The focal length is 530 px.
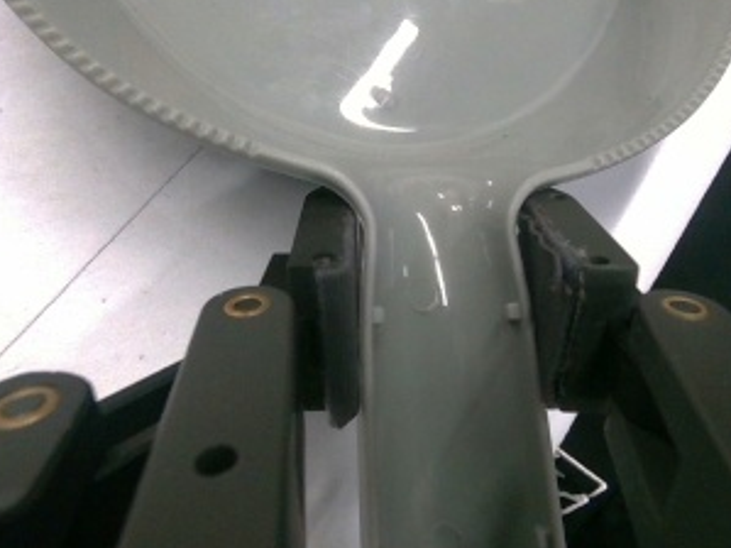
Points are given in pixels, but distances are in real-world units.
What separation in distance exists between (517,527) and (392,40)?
0.099 metres

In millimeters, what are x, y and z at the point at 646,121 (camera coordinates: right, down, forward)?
(57, -31, 104)

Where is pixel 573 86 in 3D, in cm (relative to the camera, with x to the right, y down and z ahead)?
(4.9, -4.4, 12.2)

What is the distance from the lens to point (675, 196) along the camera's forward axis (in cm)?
13.8

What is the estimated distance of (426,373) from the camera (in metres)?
0.087

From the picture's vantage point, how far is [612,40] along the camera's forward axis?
0.411 ft

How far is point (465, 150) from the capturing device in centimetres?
11.3

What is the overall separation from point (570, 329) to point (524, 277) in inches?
0.61

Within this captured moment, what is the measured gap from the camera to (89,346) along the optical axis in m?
0.106

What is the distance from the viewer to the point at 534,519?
0.253 ft

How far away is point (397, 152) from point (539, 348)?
0.050 meters

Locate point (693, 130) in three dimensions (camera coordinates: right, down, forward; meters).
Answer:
(0.093, -0.041, 0.143)

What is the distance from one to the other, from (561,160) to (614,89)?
1.17 inches

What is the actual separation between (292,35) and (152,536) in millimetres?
98

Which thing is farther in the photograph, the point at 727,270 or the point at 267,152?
the point at 727,270

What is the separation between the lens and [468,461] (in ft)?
0.267

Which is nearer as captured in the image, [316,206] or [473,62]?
[316,206]

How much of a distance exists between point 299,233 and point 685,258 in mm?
180

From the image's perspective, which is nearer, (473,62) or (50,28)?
(50,28)

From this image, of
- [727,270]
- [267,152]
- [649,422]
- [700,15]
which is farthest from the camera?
[727,270]

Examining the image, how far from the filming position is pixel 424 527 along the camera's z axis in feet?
0.257

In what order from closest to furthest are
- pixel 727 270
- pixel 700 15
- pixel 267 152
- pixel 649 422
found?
pixel 649 422, pixel 267 152, pixel 700 15, pixel 727 270

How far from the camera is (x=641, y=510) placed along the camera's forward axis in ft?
0.227
